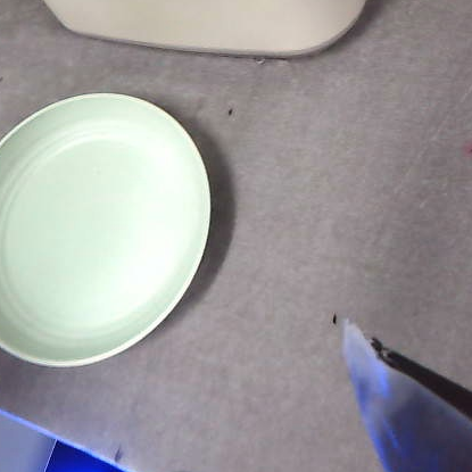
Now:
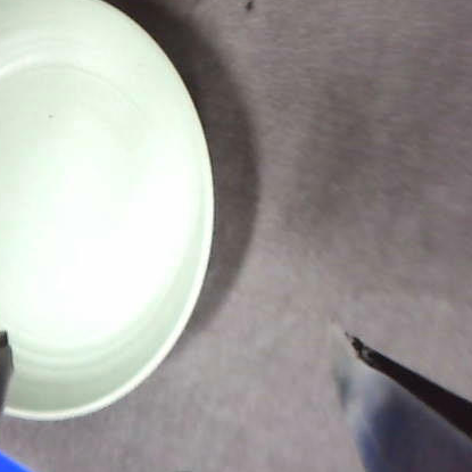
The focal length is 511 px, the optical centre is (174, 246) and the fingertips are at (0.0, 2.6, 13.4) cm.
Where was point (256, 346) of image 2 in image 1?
[234, 309]
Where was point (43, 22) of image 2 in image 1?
[102, 115]
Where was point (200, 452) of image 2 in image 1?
[194, 389]
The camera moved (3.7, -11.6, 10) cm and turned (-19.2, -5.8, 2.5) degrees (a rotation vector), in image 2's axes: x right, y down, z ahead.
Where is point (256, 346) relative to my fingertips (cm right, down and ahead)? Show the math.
Match in image 1: (234, 309)
Lens distortion: small
Without the rotation = (234, 309) rotated by (19.2, 5.8, -2.5) degrees = (288, 131)
Shift in y = 131 - 346 = -215 px
Pixels from centre = 131 - 246 = -115 px
Depth = (focal length * move down - pixels from centre * move ahead) / shift = (511 * (-11.6) - (-115) * 10) / (-215) = (-5927.6 - (-1150)) / (-215) = -4777.6 / (-215) = 22.2 cm
Right of the camera = (x - centre x) * depth / focal length = (256 - 174) * 22.2 / 511 = 3.6 cm
Down from the camera = (y - centre y) * depth / focal length = (346 - 246) * 22.2 / 511 = 4.3 cm
From the fingertips = (right, down, depth) - fingertips = (3.6, 4.3, 22.2) - (0.0, 2.6, 13.4) = (3.6, 1.7, 8.8) cm
If I closed now, would that point be between the fingertips? no
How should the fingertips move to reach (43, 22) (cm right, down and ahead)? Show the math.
Match in image 1: (102, 115)
Lens distortion: small
Without the rotation = (102, 115) rotated by (19.2, 5.8, -2.5) degrees = (137, -88)
Shift in y = -88 - 22 = -110 px
Pixels from centre = -88 - 246 = -334 px
Depth = (focal length * move down - pixels from centre * move ahead) / shift = (511 * (-11.6) - (-334) * 10) / (-110) = (-5927.6 - (-3340)) / (-110) = -2587.6 / (-110) = 23.5 cm
Right of the camera: about -5.9 cm
Down from the camera: about -10.2 cm
From the fingertips = (right, down, depth) - fingertips = (-5.9, -10.2, 23.5) - (0.0, 2.6, 13.4) = (-5.9, -12.8, 10.1) cm
If I closed now, would that point be between the fingertips? no
